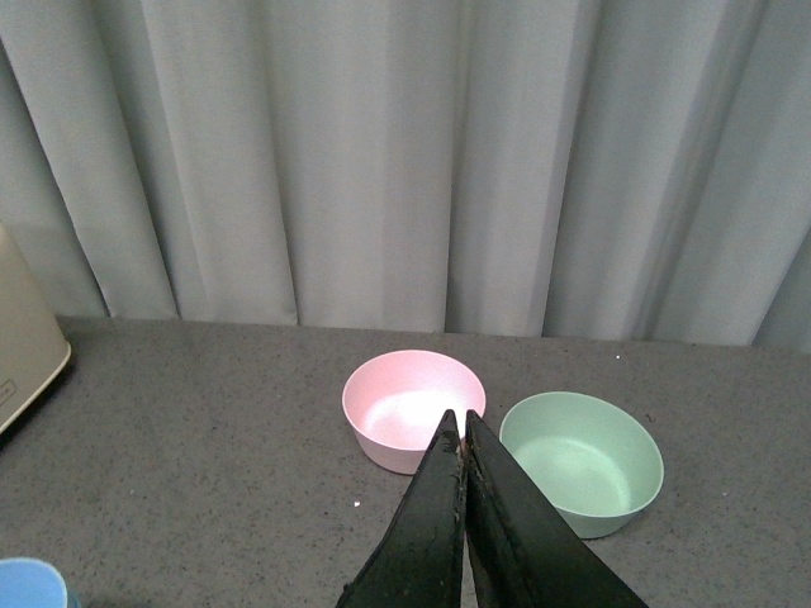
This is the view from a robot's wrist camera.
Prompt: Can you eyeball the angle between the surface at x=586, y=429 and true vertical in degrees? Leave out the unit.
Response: 19

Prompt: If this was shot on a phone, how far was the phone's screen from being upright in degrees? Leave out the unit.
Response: 32

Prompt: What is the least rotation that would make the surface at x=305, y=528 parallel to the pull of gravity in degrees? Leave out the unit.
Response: 90

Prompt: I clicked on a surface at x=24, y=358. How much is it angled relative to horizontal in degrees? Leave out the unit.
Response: 89

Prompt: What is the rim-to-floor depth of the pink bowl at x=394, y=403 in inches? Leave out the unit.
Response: 1.8

